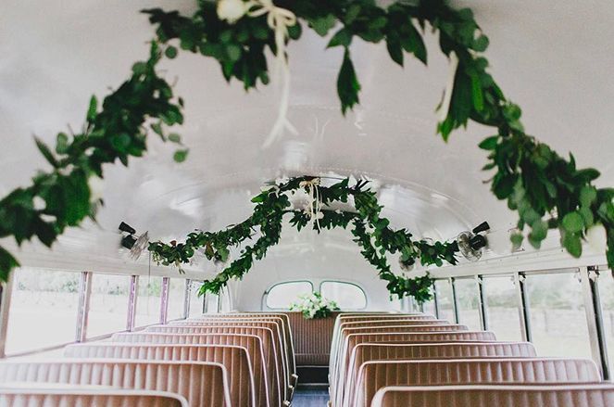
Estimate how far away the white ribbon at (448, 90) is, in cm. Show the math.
Endpoints: (454, 53), (441, 120)
Real size ≈ 19.7 cm
Size in pixels = √((454 - 441)² + (120 - 53)²) = 68 px
Focal length ≈ 440 px
Depth = focal length × real size / size in pixels = 440 × 19.7 / 68 = 127.5 cm
